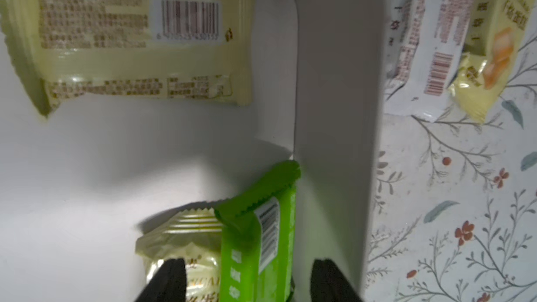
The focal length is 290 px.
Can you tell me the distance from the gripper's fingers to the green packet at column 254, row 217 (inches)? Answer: 0.8 inches.
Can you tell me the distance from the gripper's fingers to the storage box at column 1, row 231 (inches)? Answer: 3.8 inches.
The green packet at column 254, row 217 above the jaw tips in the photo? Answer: Yes.
